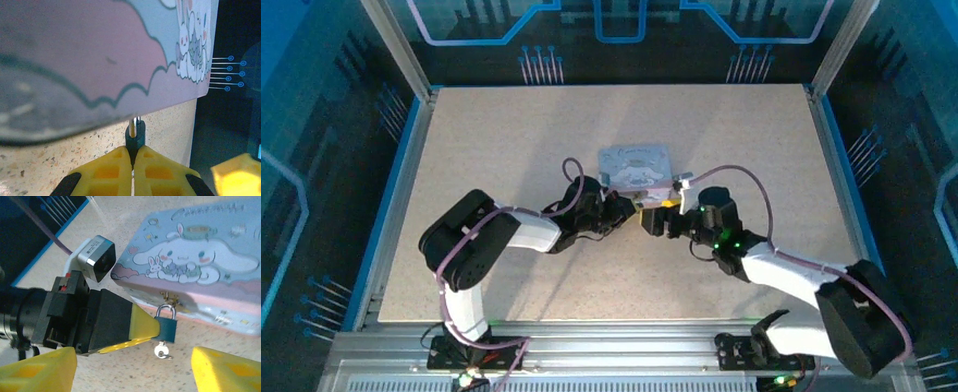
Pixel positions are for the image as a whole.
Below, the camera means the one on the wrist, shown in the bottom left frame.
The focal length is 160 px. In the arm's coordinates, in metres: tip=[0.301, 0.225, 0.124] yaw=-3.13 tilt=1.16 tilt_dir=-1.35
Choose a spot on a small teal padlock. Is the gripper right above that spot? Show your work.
Small teal padlock: pixel (167, 328)
Where the gripper would land: (179, 384)
Error right in the picture ≈ 0.007 m, after correcting for the viewing angle (in raw pixels, the point is left of the landing spot)
Error up in the picture ≈ 0.043 m
Picture right, in the arm's axes = (cos(yaw), sin(yaw)) = (cos(-3.13), sin(-3.13)) = (-1.000, -0.012)
Picture up, in the arm's axes = (-sin(yaw), cos(yaw)) = (0.012, -1.000)
Move = error right * picture right + error up * picture up = 0.007 * (-1.000, -0.012) + 0.043 * (0.012, -1.000) = (-0.006, -0.043) m
Goal = tip + move = (0.301, 0.225) + (-0.006, -0.043) = (0.295, 0.182) m
Length of the move = sqrt((-0.006)^2 + (-0.043)^2) = 0.043 m
Lined up (within 0.02 m)? 0.043 >= 0.02, so no
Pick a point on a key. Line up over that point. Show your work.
Key: pixel (162, 351)
Where the gripper would land: (179, 384)
Error right in the picture ≈ -0.003 m
Error up in the picture ≈ 0.024 m
Picture right, in the arm's axes = (cos(yaw), sin(yaw)) = (cos(-3.13), sin(-3.13)) = (-1.000, -0.012)
Picture up, in the arm's axes = (-sin(yaw), cos(yaw)) = (0.012, -1.000)
Move = error right * picture right + error up * picture up = -0.003 * (-1.000, -0.012) + 0.024 * (0.012, -1.000) = (0.003, -0.024) m
Goal = tip + move = (0.301, 0.225) + (0.003, -0.024) = (0.304, 0.201) m
Length of the move = sqrt(0.003^2 + (-0.024)^2) = 0.024 m
Lined up before the move (within 0.02 m)? 0.024 >= 0.02, so no
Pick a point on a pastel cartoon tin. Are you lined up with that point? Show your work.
Pastel cartoon tin: pixel (196, 257)
Where the gripper would land: (179, 384)
Error right in the picture ≈ 0.053 m
Error up in the picture ≈ 0.099 m
Picture right, in the arm's axes = (cos(yaw), sin(yaw)) = (cos(-3.13), sin(-3.13)) = (-1.000, -0.012)
Picture up, in the arm's axes = (-sin(yaw), cos(yaw)) = (0.012, -1.000)
Move = error right * picture right + error up * picture up = 0.053 * (-1.000, -0.012) + 0.099 * (0.012, -1.000) = (-0.052, -0.100) m
Goal = tip + move = (0.301, 0.225) + (-0.052, -0.100) = (0.249, 0.125) m
Length of the move = sqrt((-0.052)^2 + (-0.100)^2) = 0.113 m
Lined up (within 0.02 m)? 0.113 >= 0.02, so no
